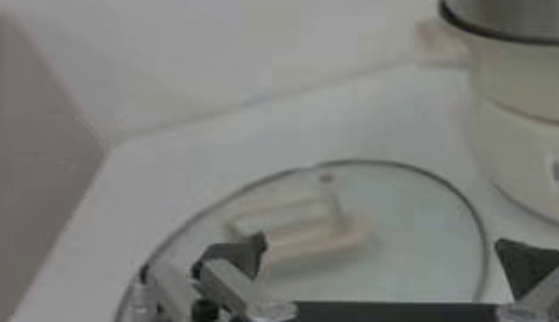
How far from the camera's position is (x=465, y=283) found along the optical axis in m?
0.389

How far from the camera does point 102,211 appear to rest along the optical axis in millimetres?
645

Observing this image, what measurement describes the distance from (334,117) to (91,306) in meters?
0.310

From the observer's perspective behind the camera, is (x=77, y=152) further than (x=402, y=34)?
Yes

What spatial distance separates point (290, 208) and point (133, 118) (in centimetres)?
40.5

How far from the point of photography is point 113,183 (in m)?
0.697

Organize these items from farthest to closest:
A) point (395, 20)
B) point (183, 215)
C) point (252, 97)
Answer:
point (252, 97), point (395, 20), point (183, 215)

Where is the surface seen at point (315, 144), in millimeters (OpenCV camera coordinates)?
(39, -19, 625)

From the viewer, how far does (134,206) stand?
631 mm

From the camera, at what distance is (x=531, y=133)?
0.370 meters

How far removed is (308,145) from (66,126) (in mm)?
351

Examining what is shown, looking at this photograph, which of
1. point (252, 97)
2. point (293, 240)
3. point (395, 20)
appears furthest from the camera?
point (252, 97)

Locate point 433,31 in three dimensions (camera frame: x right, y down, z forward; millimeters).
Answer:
(116, -97, 427)

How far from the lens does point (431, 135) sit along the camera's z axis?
565mm

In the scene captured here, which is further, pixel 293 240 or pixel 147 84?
pixel 147 84

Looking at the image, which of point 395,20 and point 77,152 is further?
point 77,152

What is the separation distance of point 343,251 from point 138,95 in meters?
0.418

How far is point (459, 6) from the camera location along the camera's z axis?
0.380m

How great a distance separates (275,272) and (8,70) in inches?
19.25

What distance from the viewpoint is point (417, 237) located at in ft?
1.461

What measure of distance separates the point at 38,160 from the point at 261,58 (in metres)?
0.330

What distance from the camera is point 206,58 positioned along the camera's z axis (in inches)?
29.33

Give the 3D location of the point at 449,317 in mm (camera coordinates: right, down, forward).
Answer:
(46, 42, 160)
